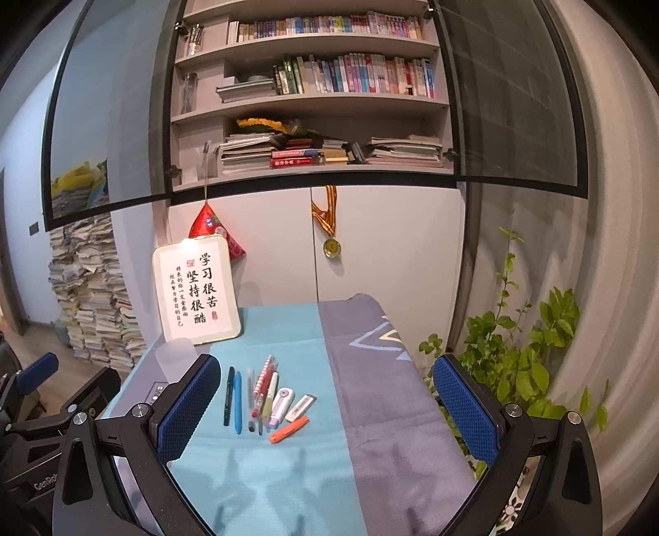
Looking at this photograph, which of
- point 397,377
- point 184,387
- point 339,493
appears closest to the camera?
point 184,387

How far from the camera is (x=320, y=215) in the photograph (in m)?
0.776

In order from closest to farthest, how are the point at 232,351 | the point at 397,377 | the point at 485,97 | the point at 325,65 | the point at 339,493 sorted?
the point at 339,493, the point at 397,377, the point at 232,351, the point at 485,97, the point at 325,65

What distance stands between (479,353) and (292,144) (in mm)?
911

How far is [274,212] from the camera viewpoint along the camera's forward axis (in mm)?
775

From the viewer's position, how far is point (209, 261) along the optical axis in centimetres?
53.7

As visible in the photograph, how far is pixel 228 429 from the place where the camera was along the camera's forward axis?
1.020 feet

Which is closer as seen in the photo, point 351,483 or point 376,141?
point 351,483

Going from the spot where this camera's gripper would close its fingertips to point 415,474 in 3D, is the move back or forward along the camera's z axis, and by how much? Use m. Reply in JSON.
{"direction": "forward", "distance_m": 0.103}

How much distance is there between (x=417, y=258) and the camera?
84.8cm

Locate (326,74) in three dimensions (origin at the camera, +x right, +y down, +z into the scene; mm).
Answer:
(-3, -795, 734)

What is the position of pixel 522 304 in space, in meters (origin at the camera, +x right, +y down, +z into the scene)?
(0.582, 0.069, 0.593)

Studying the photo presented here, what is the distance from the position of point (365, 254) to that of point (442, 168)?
0.416 m

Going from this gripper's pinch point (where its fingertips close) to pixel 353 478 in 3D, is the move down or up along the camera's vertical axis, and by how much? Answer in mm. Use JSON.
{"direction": "down", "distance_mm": 202}

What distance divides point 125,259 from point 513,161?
135.6 centimetres

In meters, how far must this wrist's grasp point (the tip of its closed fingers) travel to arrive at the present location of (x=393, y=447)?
0.251

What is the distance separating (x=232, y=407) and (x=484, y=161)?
0.990 m

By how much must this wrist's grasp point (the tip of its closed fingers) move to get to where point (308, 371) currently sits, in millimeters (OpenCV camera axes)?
(-36, 126, 312)

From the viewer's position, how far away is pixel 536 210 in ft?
1.645

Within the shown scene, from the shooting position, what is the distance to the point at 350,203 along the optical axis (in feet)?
2.538

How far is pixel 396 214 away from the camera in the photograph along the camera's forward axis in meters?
0.790

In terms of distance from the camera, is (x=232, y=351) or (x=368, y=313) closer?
(x=232, y=351)

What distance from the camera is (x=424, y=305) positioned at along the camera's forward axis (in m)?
0.917

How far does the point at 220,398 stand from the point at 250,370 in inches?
3.39

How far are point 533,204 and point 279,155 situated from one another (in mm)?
782

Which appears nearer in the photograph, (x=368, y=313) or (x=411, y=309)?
(x=368, y=313)

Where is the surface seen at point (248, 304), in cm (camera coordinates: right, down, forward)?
(-28.7, 8.3, 88.5)
